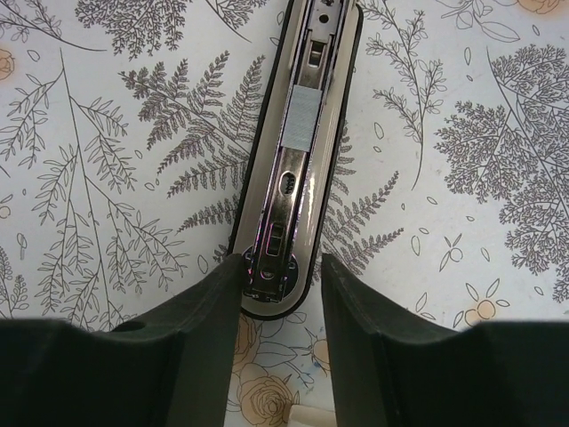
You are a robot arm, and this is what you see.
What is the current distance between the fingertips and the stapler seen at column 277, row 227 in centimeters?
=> 1.5 centimetres.
